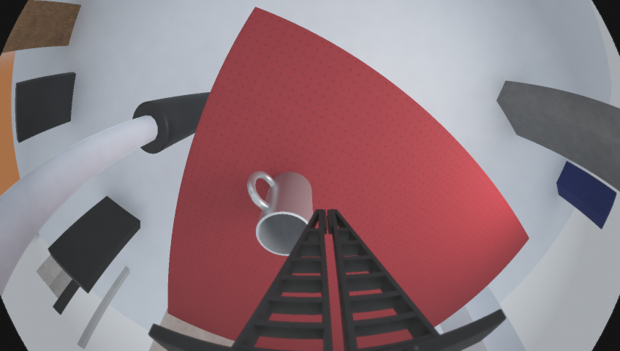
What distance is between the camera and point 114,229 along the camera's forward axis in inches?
35.46

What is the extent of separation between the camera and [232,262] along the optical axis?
40.3cm

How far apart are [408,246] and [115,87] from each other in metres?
1.535

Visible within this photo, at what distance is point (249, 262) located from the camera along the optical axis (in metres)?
0.402

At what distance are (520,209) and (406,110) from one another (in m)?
2.023

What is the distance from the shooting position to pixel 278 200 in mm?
241

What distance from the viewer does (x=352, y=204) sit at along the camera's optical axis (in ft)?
1.128

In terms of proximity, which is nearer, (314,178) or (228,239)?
(314,178)

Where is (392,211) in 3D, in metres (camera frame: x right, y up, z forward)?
(0.152, -0.066, 0.353)

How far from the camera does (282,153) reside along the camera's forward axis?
0.305m

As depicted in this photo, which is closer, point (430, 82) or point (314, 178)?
point (314, 178)

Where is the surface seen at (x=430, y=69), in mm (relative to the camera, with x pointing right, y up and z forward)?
(571, 505, 775)

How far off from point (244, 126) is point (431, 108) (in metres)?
0.931

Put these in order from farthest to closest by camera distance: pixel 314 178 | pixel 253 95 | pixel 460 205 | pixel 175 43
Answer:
pixel 175 43 > pixel 460 205 > pixel 314 178 > pixel 253 95

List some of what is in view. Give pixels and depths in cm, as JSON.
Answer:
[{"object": "mug", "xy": [281, 201], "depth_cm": 23.8}]

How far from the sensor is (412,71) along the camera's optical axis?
2.575ft

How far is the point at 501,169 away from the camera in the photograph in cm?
99.6

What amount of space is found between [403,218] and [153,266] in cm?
195.4
